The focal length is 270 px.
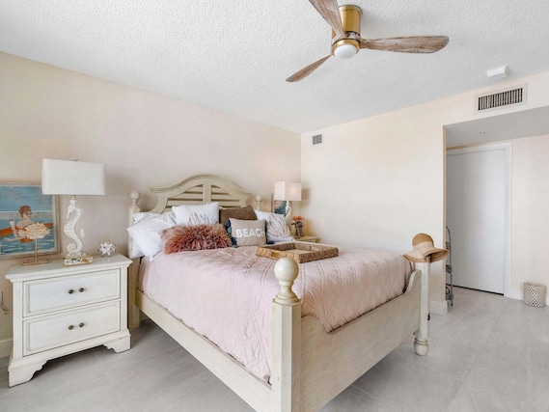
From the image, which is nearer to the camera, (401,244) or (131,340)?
(131,340)

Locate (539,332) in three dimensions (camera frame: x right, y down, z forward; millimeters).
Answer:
(2465, 1175, 2495)

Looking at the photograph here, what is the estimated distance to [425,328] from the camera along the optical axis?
7.09 ft

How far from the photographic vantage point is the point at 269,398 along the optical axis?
3.93ft

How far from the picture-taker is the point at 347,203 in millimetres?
3938

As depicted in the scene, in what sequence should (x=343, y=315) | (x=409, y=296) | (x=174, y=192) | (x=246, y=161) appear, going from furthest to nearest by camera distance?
(x=246, y=161) → (x=174, y=192) → (x=409, y=296) → (x=343, y=315)

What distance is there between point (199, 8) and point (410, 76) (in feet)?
6.27

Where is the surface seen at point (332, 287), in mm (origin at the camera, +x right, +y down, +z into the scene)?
(313, 437, 1463)

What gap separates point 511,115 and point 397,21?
1783mm

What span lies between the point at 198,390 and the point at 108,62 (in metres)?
2.62

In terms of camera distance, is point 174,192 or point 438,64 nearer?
point 438,64

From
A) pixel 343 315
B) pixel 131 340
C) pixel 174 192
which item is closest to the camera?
pixel 343 315

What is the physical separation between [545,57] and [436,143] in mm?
1073

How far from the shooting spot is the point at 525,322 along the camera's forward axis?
2.71 m

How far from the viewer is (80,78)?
2.51 meters

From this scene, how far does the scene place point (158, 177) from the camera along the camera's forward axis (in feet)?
9.88

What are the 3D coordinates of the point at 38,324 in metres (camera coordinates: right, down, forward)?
(-1.64, 0.83, 1.91)

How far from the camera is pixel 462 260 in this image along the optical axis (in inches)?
154

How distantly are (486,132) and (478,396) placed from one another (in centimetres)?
287

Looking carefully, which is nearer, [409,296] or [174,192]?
[409,296]

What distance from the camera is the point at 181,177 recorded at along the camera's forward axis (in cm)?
319

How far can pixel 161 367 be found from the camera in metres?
2.01

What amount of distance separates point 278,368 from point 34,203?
240 cm
